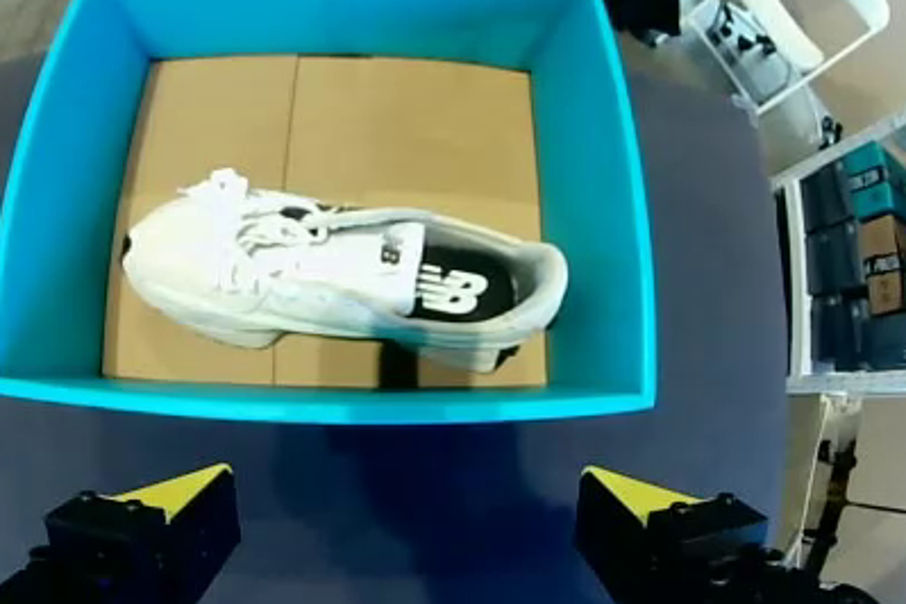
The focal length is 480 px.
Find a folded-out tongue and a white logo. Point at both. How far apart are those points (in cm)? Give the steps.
Folded-out tongue: at (373, 264), depth ≈ 25.7 cm
White logo: at (455, 289), depth ≈ 32.1 cm
Difference across the image ≈ 5.1 cm
Depth difference = 32.1 - 25.7 = 6.4 cm
Total distance = sqrt(difference across the image^2 + depth difference^2) = sqrt(5.1^2 + 6.4^2) = 8.2 cm
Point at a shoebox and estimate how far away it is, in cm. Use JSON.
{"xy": [298, 5], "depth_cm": 31.2}
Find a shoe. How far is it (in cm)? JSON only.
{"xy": [244, 264], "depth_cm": 26.4}
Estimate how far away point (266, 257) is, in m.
0.264
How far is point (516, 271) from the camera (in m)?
0.299
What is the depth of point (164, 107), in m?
0.353
